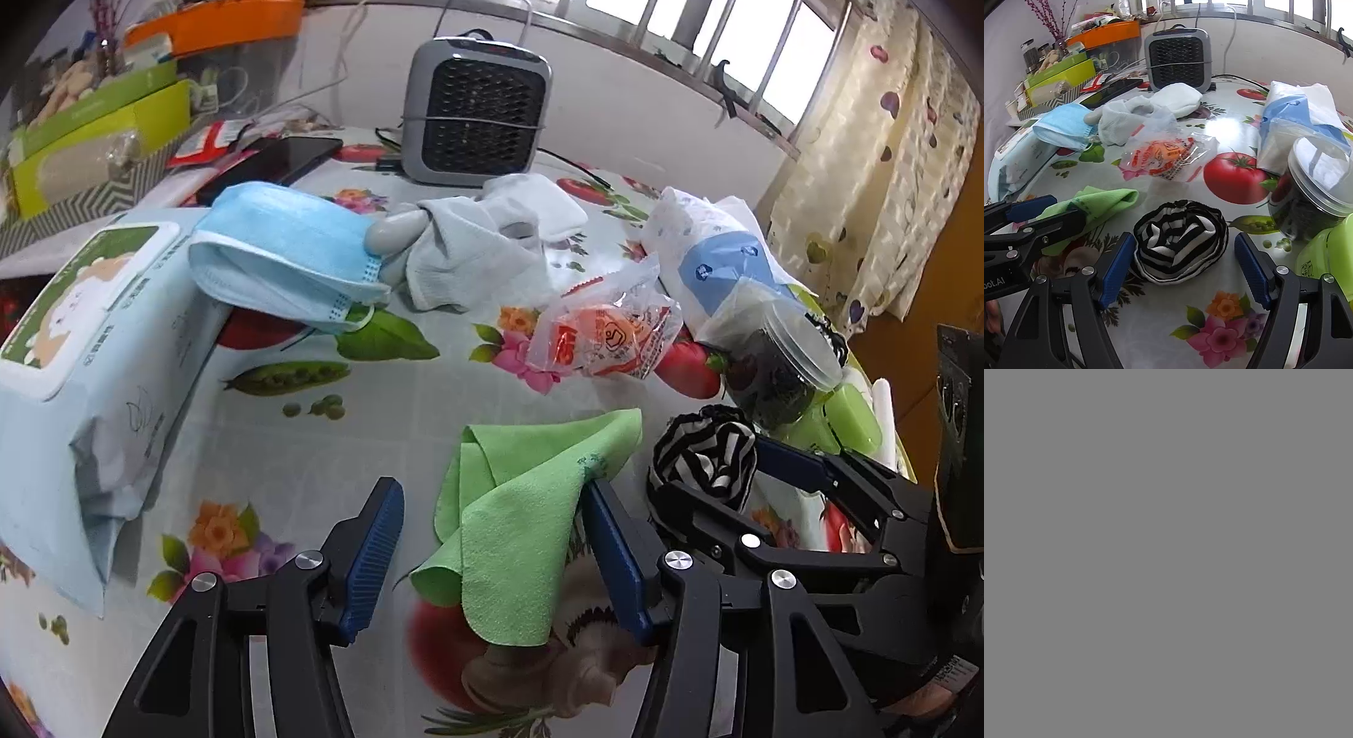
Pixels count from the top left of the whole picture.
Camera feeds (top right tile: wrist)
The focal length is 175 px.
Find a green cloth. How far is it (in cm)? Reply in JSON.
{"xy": [1098, 201], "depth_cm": 11.6}
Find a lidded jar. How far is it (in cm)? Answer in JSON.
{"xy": [1317, 193], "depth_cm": 7.9}
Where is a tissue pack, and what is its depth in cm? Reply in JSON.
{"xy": [1298, 119], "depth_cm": 11.1}
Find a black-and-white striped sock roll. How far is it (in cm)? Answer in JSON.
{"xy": [1181, 241], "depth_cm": 10.2}
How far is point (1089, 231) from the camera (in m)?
0.130
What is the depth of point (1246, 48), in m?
0.410
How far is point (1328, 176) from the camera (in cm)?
8.1
